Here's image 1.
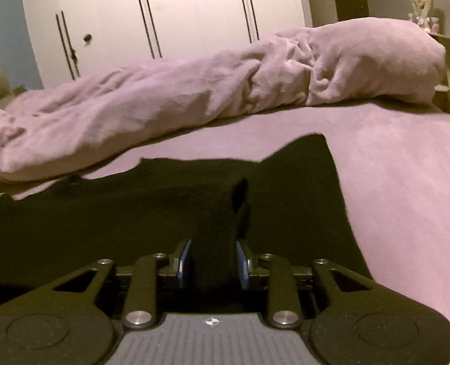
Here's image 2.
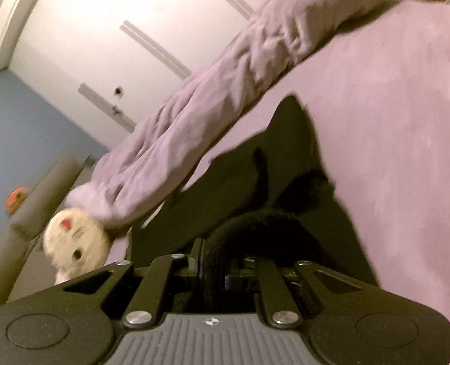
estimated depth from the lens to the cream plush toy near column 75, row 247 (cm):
80.7
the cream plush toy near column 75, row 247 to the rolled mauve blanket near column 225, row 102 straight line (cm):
75.9
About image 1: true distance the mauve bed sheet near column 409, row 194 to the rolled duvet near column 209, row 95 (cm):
36.8
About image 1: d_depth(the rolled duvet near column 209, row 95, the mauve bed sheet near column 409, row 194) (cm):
24.0
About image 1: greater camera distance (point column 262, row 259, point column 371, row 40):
point column 371, row 40
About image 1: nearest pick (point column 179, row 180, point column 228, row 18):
point column 179, row 180
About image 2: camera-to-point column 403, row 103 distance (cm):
24.0
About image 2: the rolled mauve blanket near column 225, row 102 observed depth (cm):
62.1
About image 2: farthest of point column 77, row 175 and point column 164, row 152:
point column 77, row 175
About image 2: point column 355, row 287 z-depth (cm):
6.9
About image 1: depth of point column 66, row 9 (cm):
145.4
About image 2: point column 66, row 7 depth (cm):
154.6
